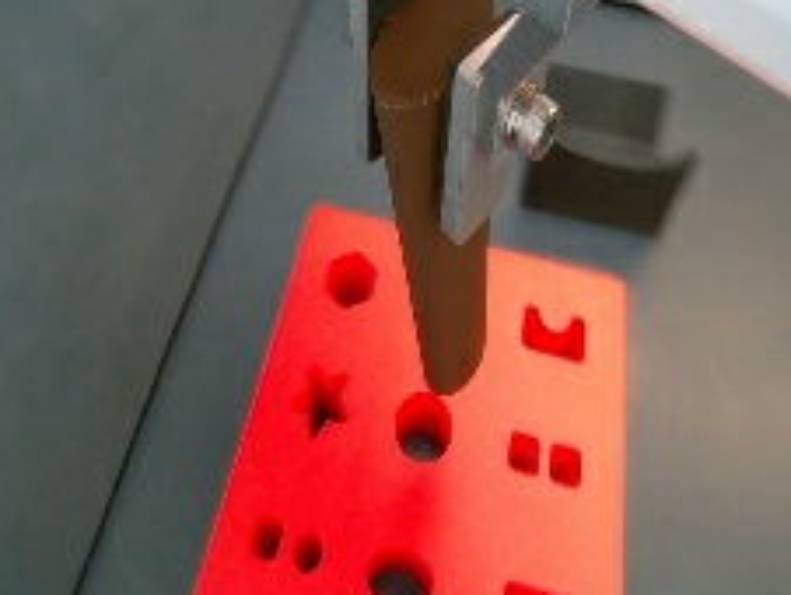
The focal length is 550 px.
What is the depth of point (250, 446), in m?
0.33
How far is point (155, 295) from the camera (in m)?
0.41
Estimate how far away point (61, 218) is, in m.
0.37
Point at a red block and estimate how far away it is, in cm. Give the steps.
Position in the image: (383, 540)
Endpoints: (246, 433), (621, 523)
Apparent size = sqrt((621 - 246)^2 + (523 - 433)^2) = 386 px
Actual size ≈ 22.5 cm
Depth = focal length * actual size / apparent size = 550 * 22.5 / 386 = 32.1 cm
